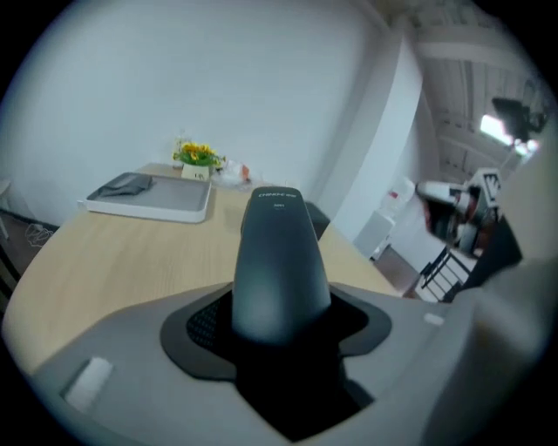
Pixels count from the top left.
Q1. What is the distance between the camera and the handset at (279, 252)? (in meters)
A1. It's about 0.10m away.

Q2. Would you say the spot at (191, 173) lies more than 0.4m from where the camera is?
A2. Yes.

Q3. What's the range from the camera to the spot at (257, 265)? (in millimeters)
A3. 92mm.

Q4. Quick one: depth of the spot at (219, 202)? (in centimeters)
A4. I'd estimate 46cm.

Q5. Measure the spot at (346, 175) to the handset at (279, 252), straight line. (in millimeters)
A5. I get 1066mm.

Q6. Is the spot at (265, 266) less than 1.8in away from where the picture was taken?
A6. No.

